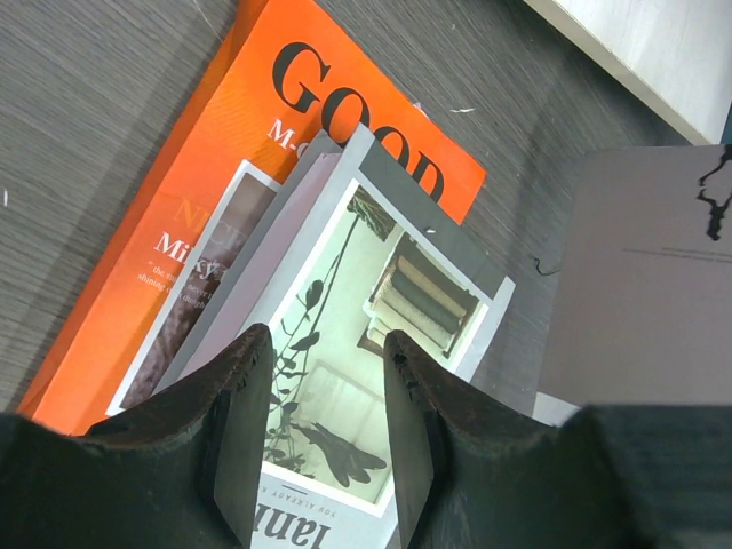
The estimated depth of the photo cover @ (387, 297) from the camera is 10.2in.
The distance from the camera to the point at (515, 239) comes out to 16.8in.
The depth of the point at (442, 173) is 12.3in.
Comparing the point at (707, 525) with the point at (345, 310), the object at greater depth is the point at (345, 310).
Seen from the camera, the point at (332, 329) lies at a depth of 9.4in.
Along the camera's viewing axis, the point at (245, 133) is 9.2in out.
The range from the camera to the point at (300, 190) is 9.4in.
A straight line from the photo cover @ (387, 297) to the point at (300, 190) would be 2.8in long.
